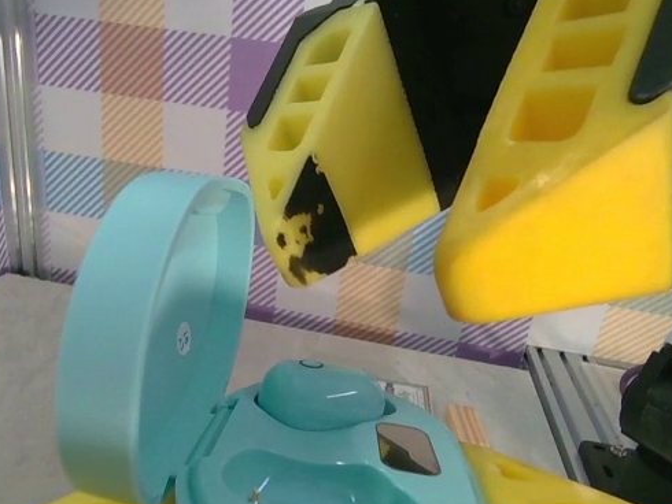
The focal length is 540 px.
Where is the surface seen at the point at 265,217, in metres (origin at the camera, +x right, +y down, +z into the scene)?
(-0.014, -0.007, 0.104)

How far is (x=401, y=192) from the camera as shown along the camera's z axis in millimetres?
133

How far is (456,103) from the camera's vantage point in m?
0.150

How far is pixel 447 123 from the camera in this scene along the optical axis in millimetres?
148

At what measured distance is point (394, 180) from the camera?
5.11 inches

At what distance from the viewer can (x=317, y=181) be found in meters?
0.109

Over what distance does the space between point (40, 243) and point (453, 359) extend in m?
0.618

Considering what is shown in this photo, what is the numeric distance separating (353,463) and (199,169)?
70.3 centimetres

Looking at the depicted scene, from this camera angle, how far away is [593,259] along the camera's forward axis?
0.254ft

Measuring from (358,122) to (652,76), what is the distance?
0.193ft

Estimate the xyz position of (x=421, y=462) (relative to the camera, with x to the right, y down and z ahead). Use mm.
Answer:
(12, 29, 72)

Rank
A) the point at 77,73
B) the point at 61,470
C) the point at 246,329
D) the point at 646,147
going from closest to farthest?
the point at 646,147 < the point at 61,470 < the point at 246,329 < the point at 77,73

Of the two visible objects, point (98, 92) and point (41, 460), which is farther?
point (98, 92)

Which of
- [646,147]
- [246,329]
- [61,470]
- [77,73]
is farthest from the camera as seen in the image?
[77,73]

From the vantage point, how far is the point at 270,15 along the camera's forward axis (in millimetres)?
664

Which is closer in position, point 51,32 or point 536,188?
point 536,188

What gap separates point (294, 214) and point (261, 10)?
634mm

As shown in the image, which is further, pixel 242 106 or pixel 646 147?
pixel 242 106

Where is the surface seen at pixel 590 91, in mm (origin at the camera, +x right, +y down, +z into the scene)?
(36, -23, 78)

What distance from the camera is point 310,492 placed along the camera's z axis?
0.066 metres

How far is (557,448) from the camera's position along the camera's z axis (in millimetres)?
521

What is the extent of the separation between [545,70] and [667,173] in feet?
0.080

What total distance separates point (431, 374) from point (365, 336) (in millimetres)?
157
